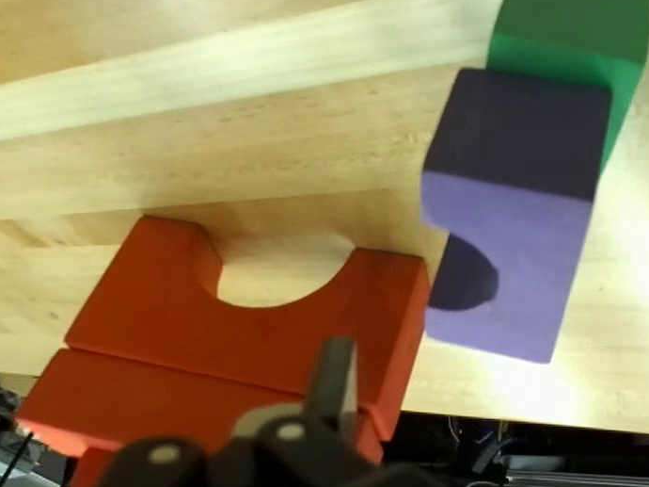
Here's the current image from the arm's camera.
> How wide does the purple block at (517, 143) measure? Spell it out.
Four centimetres
